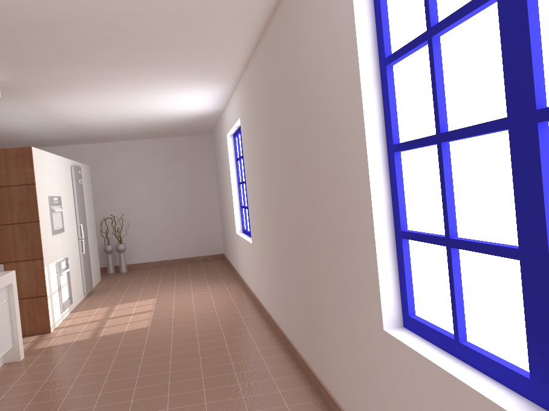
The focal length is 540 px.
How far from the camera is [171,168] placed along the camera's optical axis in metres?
10.5

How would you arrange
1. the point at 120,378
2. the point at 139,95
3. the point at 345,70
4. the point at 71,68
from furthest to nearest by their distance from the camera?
the point at 139,95
the point at 71,68
the point at 120,378
the point at 345,70

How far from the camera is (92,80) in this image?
5.06 m

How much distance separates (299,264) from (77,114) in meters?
4.48

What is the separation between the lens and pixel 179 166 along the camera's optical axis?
10559 mm

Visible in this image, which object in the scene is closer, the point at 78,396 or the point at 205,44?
the point at 78,396

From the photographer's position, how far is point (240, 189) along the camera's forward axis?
771 cm

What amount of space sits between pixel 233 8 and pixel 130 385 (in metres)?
2.71

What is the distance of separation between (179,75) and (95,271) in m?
4.82

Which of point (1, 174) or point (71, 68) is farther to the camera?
point (1, 174)

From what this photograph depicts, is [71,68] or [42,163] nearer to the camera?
[71,68]

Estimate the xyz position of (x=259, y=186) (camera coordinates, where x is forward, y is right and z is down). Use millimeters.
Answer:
(5057, -140, -183)

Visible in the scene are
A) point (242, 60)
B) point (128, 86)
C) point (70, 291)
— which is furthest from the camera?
point (70, 291)

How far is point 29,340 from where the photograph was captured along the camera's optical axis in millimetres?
5458

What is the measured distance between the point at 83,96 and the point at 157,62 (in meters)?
1.53

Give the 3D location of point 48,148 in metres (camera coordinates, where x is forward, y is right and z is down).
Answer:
(10.12, -4.30, -1.09)

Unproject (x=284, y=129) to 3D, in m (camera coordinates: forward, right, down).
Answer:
(3.67, 0.07, -0.52)

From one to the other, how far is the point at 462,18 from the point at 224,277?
23.5 ft

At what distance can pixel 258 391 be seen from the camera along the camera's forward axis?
3509 mm

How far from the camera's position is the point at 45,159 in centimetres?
618

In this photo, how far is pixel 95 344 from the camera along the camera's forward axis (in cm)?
506

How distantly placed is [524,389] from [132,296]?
21.8ft

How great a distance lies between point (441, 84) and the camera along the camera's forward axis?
171 cm
